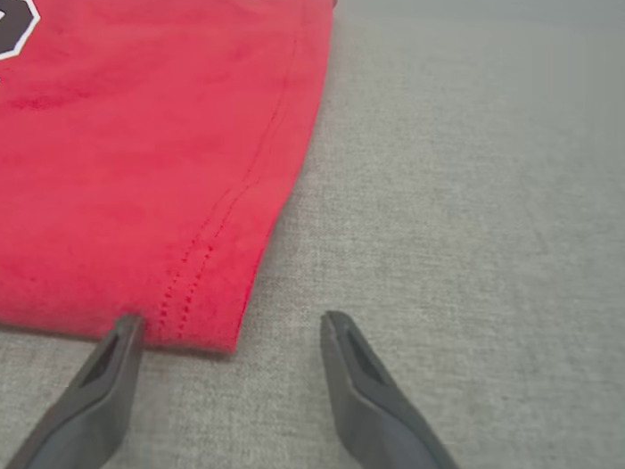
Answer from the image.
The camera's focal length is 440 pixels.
Relative to the camera, the surface at (495, 448) sits at a depth of 102 mm.
A string stretched from the surface at (495, 448) to the surface at (401, 130) would measure 116 mm.
Depth comparison of the surface at (532, 238) and the surface at (401, 130): the farther is the surface at (401, 130).
